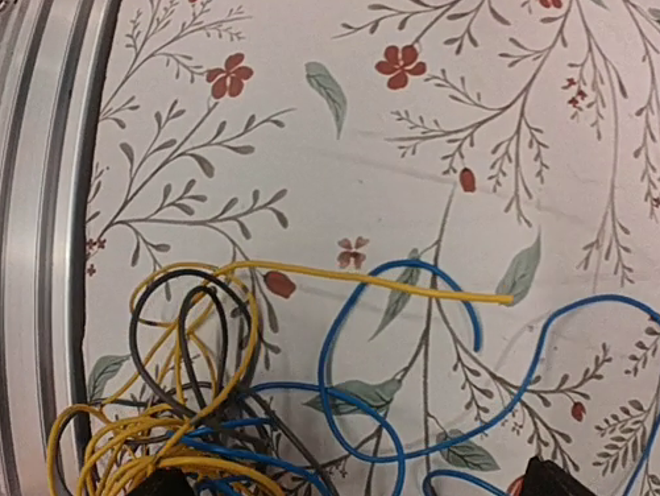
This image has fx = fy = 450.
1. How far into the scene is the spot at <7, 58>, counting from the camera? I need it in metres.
0.175
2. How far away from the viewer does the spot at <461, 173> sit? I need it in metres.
0.143
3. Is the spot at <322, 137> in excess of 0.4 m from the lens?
no
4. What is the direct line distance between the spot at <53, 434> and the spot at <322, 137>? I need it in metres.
0.147
